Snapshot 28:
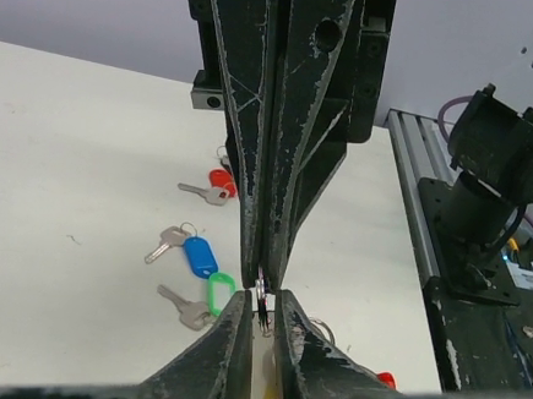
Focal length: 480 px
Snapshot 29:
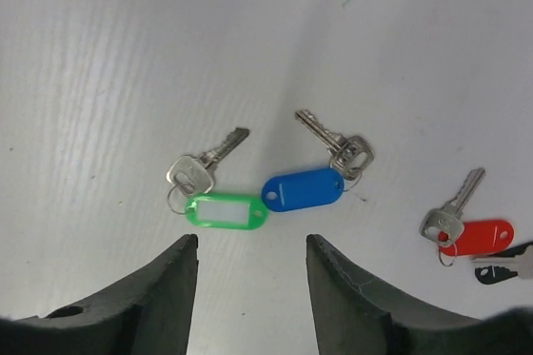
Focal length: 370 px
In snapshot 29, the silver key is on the right.
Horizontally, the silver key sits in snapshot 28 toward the left.
